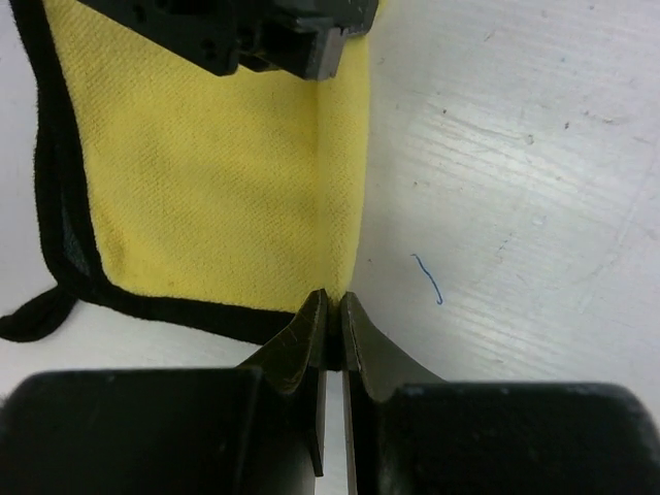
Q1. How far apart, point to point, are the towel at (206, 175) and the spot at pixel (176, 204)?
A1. Going straight from the towel at (206, 175) to the spot at pixel (176, 204) covers 1.8 centimetres.

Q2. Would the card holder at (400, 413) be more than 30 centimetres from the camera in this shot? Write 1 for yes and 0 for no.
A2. I don't see the card holder anywhere in the frame.

